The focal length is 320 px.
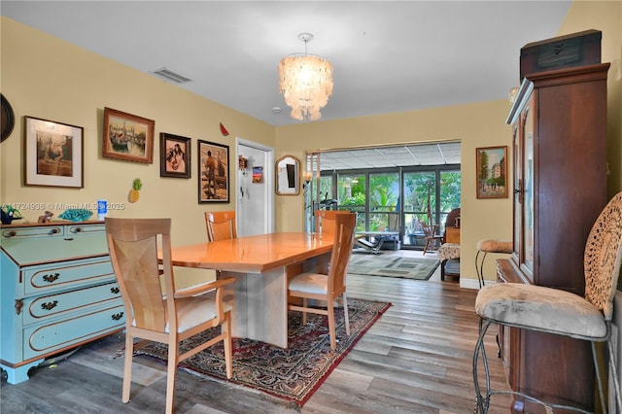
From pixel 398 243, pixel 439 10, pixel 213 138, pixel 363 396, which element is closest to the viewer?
pixel 363 396

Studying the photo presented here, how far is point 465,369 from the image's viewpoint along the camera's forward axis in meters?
2.06

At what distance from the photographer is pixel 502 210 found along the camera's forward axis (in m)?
4.20

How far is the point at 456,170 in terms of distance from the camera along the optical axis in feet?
28.1

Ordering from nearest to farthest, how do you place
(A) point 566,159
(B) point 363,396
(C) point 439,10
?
(A) point 566,159 < (B) point 363,396 < (C) point 439,10

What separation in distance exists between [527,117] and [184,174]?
3.42 meters

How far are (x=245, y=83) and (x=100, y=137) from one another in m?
1.57

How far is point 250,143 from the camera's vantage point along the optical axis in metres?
5.00

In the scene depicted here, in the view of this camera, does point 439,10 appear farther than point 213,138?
No

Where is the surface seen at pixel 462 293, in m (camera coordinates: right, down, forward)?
(1.86, 1.07, 3.98)

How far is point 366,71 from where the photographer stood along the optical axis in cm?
332

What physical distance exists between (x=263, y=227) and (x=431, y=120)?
3.11 meters

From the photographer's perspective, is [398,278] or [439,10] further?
[398,278]

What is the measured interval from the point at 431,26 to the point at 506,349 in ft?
7.61

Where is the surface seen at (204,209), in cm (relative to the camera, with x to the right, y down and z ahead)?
(-138, 3, 417)

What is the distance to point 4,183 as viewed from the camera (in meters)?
2.29

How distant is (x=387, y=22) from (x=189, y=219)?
2.98 meters

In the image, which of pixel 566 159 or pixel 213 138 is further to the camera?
pixel 213 138

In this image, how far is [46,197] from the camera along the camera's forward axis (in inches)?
99.7

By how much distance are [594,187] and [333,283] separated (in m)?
1.61

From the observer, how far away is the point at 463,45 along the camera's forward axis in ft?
9.12

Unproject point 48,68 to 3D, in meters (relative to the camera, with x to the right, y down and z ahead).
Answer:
(-2.09, -1.10, 2.57)

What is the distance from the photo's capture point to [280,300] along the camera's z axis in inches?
94.7
